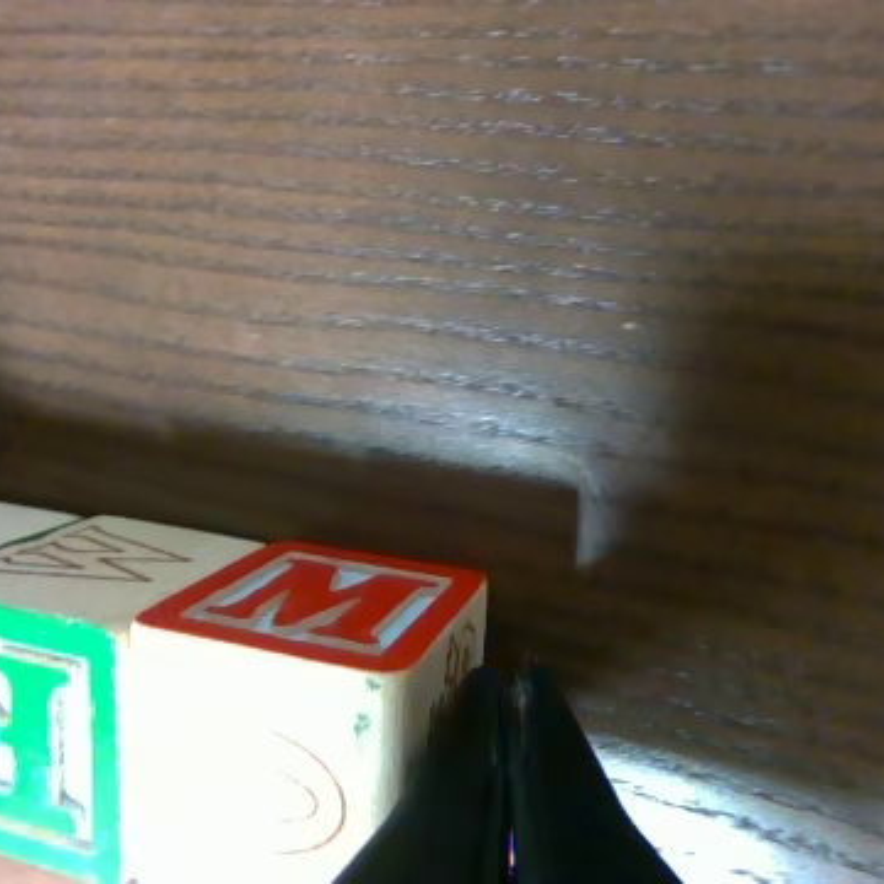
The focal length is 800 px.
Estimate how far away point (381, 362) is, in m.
0.100
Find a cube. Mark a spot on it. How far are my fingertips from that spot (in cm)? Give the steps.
Where the fingertips would meet: at (489, 731), depth ~ 9.5 cm
Cube: at (298, 661), depth ~ 7.6 cm
Ahead = object depth - fingertip depth = 7.6 - 9.5 = -1.9 cm
Right of the fingertips ~ -1.8 cm
Down from the fingertips ~ -1.3 cm
Straight-line distance = sqrt(ahead**2 + right**2 + down**2) = sqrt((-1.9)**2 + (-1.8)**2 + (-1.3)**2) = 2.9 cm
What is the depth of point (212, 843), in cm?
8.2
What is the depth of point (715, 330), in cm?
8.7
